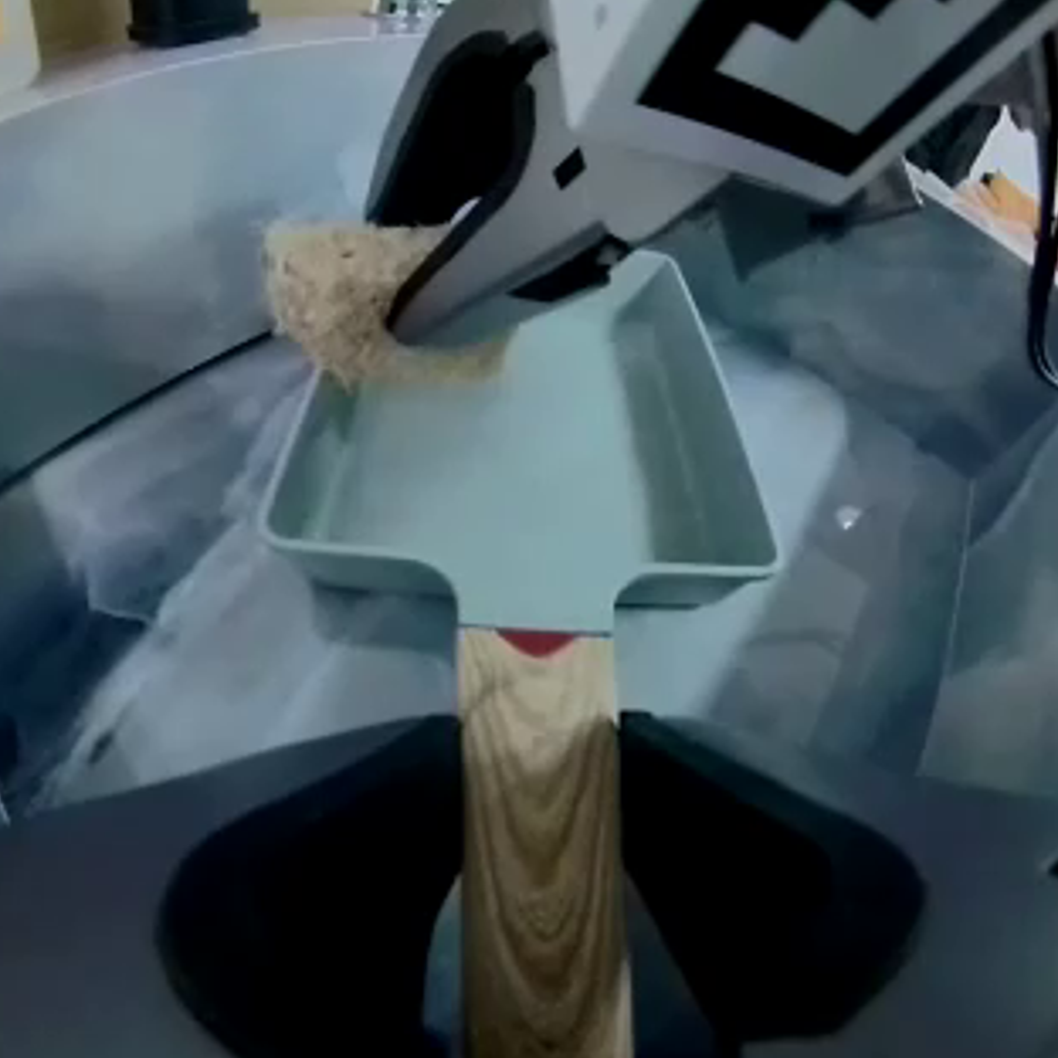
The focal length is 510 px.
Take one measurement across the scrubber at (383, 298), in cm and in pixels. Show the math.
Actual size: about 5.5 cm
Edges: (383, 228), (383, 381)
Size in the image = 381 - 228 = 153 px
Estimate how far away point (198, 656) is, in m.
0.143
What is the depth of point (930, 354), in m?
0.234
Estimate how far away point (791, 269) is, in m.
0.262
